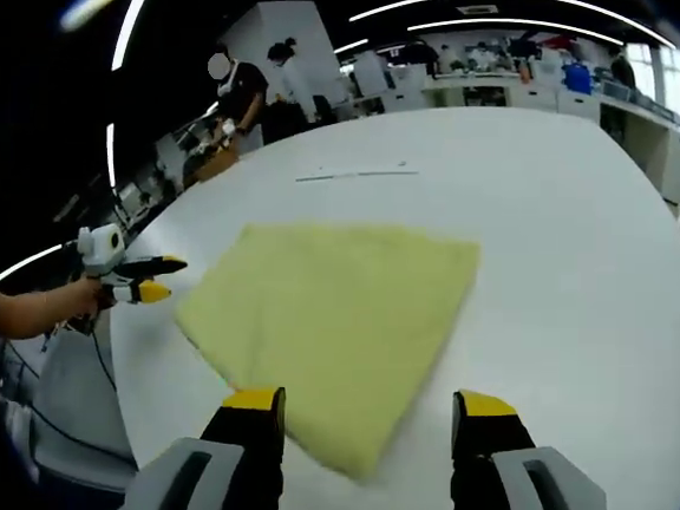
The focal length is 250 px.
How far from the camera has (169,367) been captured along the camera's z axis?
0.780 feet

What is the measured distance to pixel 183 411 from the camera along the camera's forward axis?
0.18 metres

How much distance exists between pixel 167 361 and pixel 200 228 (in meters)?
0.44

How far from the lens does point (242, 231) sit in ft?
1.41

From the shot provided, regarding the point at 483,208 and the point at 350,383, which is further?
the point at 483,208

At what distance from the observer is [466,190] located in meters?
0.29

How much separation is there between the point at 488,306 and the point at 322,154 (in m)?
0.61

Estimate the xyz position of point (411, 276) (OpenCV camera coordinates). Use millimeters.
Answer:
(60, 18, 204)

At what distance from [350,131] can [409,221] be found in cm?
65.7

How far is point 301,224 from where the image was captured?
35.4 centimetres

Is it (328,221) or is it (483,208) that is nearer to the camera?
(483,208)

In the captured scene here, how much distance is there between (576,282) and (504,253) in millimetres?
75

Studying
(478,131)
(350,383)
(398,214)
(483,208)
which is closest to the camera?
(350,383)

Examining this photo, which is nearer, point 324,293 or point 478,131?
point 324,293

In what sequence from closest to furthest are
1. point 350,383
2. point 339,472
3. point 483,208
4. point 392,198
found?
point 339,472
point 350,383
point 483,208
point 392,198

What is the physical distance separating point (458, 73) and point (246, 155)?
4.46m

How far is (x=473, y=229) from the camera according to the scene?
231 millimetres

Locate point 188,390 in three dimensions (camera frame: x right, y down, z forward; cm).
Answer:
(-16.5, 13.7, 20.1)

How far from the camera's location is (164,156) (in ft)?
13.16

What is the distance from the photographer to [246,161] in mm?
1203

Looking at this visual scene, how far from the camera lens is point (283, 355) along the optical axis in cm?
19.5

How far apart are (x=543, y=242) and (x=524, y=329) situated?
0.343 feet

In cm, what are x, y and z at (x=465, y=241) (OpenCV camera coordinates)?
(12.0, -1.5, 22.0)
